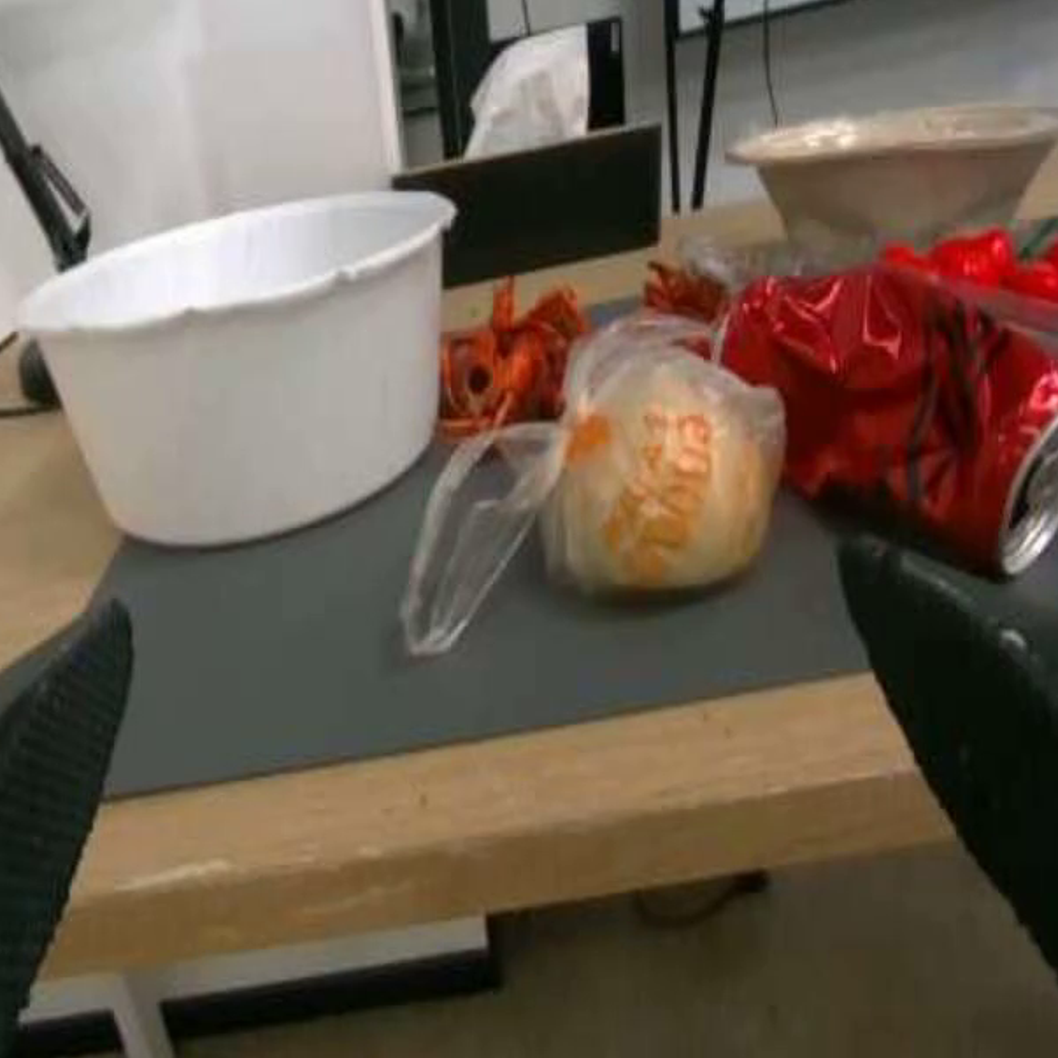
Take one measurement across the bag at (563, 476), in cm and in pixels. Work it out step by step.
Real size: about 12.6 cm
Edge pixels: (425, 512), (783, 420)
Size in pixels = sqrt((783 - 425)^2 + (512 - 420)^2) = 370 px
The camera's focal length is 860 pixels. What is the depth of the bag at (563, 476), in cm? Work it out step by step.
Depth = focal length * real size / size in pixels = 860 * 12.6 / 370 = 29.3 cm
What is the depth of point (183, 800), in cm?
26.1
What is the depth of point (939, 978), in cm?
102.6
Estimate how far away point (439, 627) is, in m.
0.30
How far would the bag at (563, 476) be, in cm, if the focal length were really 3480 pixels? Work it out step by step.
Depth = focal length * real size / size in pixels = 3480 * 12.6 / 370 = 118.5 cm
